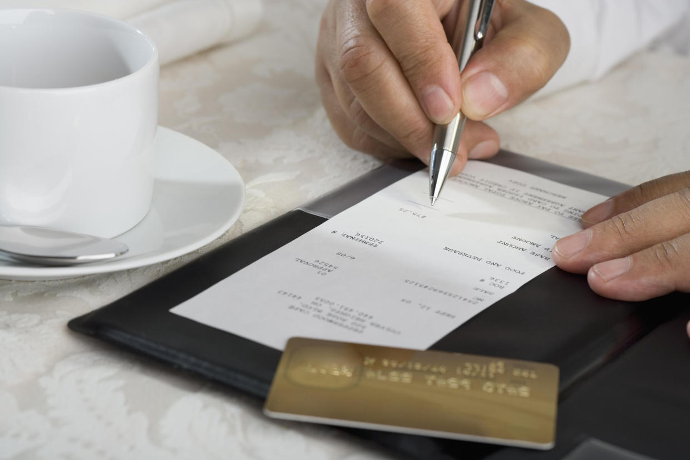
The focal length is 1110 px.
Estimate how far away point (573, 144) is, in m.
0.477
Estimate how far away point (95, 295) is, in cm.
34.9
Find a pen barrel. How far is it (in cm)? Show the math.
Pixel: (449, 134)
Edge pixels: (433, 150), (464, 115)
Size in pixels = √((464 − 433)² + (150 − 115)²) = 47 px
Real size ≈ 1.8 cm
Depth = focal length × real size / size in pixels = 1110 × 1.8 / 47 = 42.5 cm
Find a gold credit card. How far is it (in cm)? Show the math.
Pixel: (416, 393)
Edge pixels: (274, 379), (555, 405)
Size in pixels = √((555 − 274)² + (405 − 379)²) = 282 px
Real size ≈ 7.7 cm
Depth = focal length × real size / size in pixels = 1110 × 7.7 / 282 = 30.3 cm
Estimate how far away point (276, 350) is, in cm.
31.6
